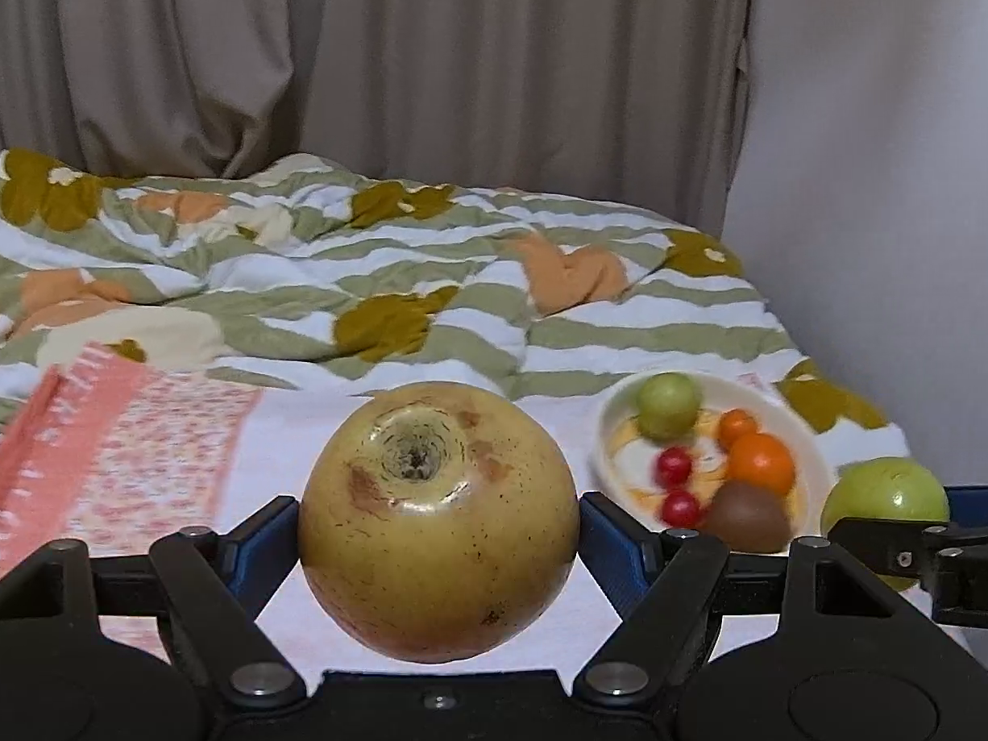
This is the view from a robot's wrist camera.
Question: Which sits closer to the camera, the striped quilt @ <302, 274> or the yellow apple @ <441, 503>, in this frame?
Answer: The yellow apple

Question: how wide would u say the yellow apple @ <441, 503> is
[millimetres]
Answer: ~61 millimeters

